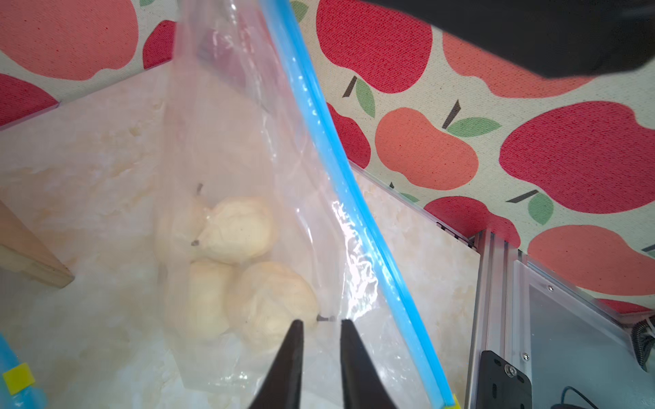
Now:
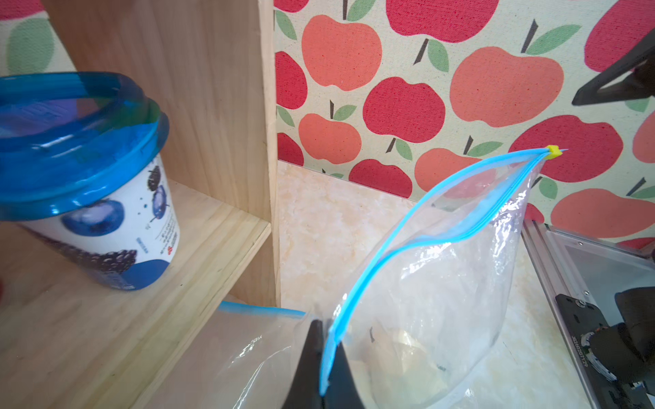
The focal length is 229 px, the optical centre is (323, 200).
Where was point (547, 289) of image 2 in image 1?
[477, 336]
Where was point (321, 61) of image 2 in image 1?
out of view
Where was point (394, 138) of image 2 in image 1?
[356, 77]
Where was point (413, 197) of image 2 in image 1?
[370, 169]
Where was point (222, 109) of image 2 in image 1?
out of view
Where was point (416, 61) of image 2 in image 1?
out of view
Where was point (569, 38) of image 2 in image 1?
out of view
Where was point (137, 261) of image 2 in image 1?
out of view
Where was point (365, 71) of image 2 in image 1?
out of view
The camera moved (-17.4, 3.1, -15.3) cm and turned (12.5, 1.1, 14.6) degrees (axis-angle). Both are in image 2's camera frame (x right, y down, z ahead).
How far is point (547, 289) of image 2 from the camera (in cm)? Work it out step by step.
In image 1: (477, 336)
Lens distortion: small, but non-square pixels can throw off triangulation
Estimated depth ≈ 45.8 cm
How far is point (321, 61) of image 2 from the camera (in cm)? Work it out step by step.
In image 1: out of view, so can't triangulate
Estimated depth ≈ 54.1 cm
